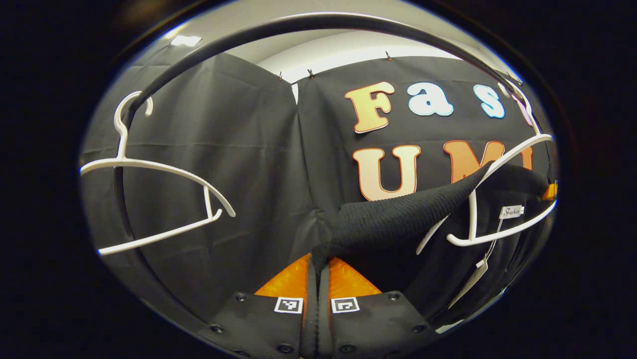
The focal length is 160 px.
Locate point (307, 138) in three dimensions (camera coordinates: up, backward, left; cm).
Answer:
(27.2, -84.6, 6.1)

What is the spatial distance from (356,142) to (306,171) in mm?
311

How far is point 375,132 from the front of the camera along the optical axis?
2.234ft

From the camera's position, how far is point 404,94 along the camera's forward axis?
1.932 feet

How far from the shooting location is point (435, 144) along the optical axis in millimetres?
535

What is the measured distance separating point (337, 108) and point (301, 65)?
68.5 centimetres

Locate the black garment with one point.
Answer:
[398,217]

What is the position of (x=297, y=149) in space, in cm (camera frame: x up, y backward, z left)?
(19.9, -83.7, 11.0)

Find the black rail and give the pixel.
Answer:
(298, 25)

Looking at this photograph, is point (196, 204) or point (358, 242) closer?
point (358, 242)

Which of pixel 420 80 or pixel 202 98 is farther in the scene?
pixel 420 80

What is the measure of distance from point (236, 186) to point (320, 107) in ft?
2.212

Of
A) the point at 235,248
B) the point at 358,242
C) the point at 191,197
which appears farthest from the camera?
the point at 235,248

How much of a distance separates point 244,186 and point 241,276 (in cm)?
41.0

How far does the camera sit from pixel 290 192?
743 mm

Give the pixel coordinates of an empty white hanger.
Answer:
[159, 166]

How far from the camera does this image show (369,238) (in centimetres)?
11.4

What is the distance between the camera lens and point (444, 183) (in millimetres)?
516

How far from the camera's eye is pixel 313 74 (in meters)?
0.922

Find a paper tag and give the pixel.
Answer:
[472, 279]

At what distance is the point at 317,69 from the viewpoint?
0.918 metres
